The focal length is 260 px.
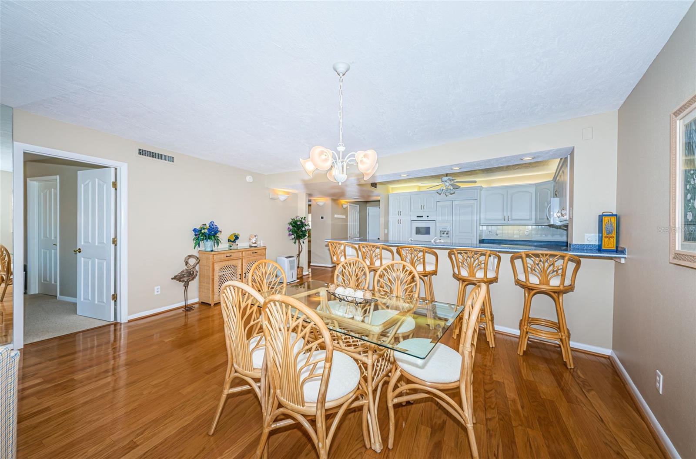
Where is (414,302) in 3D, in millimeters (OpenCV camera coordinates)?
(526, 574, 2049)

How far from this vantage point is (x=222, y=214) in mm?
4609

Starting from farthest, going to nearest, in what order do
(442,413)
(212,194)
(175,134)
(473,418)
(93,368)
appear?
1. (212,194)
2. (175,134)
3. (93,368)
4. (442,413)
5. (473,418)

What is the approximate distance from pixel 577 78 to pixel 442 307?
1.96 m

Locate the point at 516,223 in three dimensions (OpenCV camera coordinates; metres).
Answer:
(3.47, -0.12, 5.36)

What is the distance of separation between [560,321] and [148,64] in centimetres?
394

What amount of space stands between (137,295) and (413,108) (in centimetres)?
415

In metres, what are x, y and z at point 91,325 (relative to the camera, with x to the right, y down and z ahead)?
(-3.22, 1.20, 3.26)

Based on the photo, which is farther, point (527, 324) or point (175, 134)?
point (175, 134)

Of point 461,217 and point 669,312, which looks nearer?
point 669,312

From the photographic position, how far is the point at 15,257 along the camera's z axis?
2580 mm

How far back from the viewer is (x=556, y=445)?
1.51 m

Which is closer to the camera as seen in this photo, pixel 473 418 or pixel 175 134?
pixel 473 418

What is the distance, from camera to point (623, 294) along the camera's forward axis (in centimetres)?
228

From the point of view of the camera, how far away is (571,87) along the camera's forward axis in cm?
203

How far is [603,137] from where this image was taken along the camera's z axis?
2533mm

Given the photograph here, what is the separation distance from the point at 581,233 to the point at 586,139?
3.09ft

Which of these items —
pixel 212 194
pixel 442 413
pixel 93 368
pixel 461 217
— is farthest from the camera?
pixel 461 217

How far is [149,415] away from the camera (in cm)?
176

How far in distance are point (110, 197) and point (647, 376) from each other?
18.0 feet

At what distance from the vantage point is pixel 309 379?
1.29 meters

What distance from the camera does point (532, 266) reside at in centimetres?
257

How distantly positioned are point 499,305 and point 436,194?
3.60m
